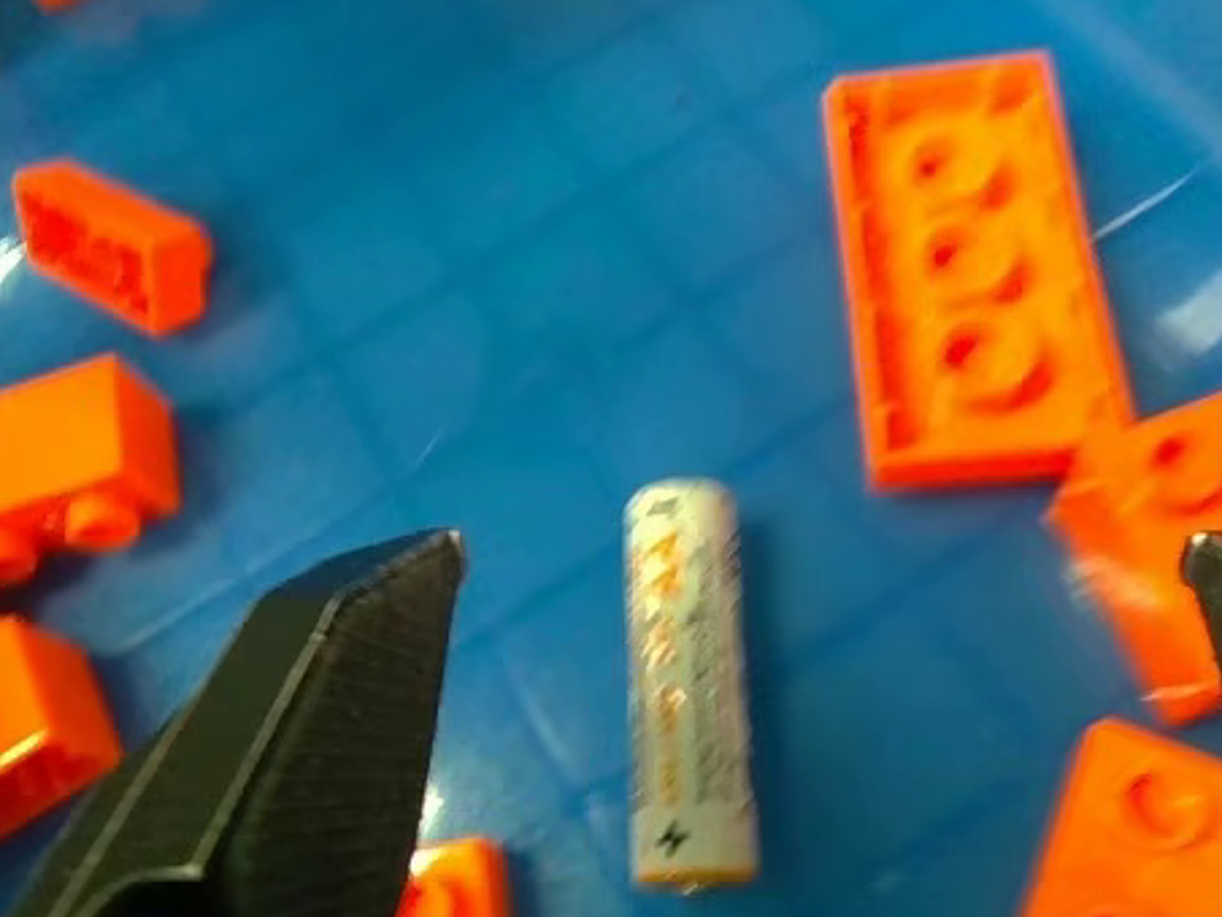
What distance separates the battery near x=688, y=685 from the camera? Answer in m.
~0.126 meters
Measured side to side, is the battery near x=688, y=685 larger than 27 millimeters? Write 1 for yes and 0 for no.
0
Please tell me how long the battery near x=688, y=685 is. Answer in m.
~0.050 meters
